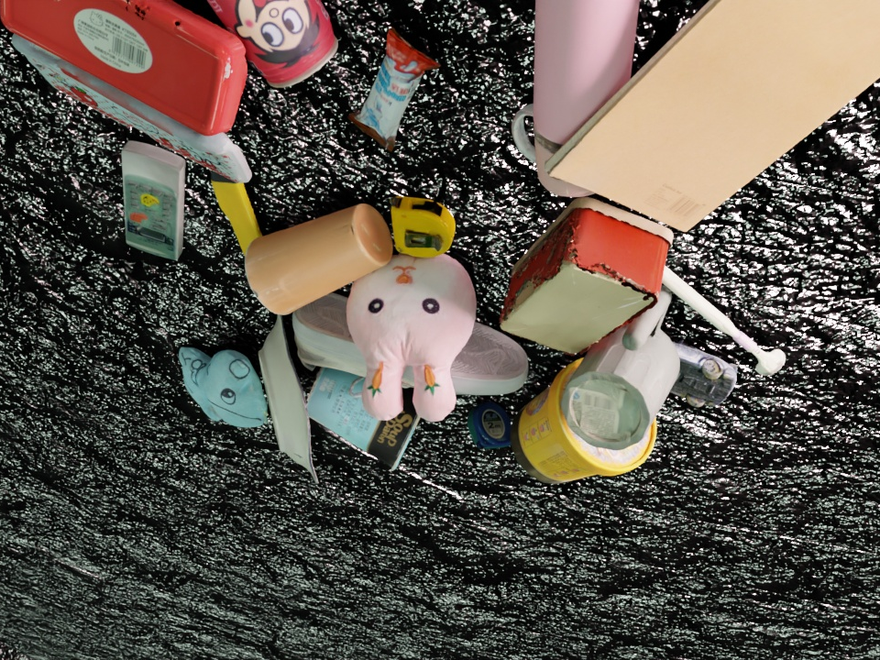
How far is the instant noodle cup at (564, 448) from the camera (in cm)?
86.7
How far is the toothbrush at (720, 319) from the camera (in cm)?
75.8
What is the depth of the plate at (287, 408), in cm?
90.0
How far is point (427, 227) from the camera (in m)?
0.73
